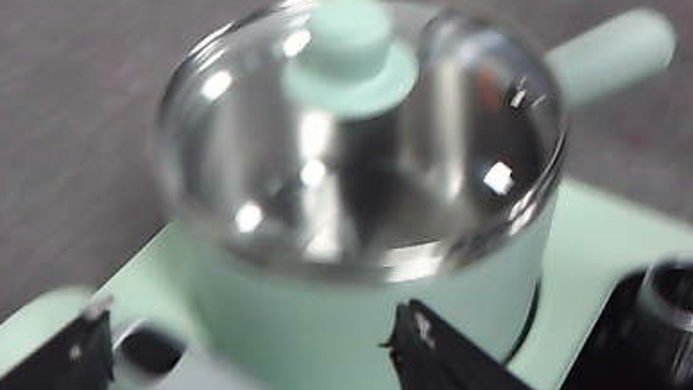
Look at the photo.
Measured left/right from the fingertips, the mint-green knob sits 35 mm to the right.
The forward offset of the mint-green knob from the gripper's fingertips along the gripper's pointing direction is 175 mm.
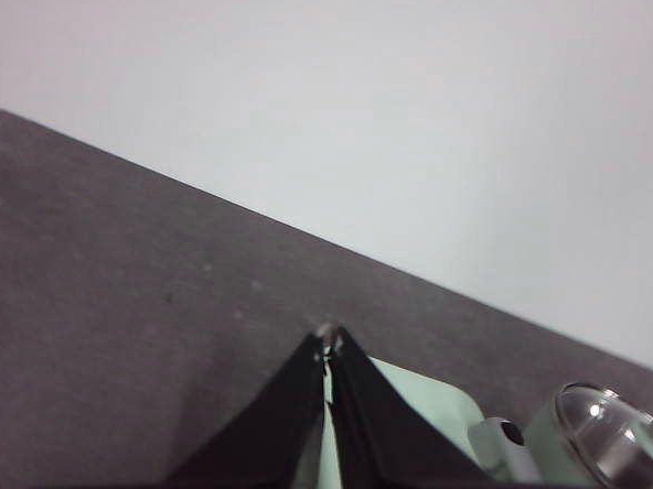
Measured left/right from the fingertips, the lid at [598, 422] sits 248 mm to the right.
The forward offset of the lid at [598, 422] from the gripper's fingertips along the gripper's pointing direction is 266 mm.
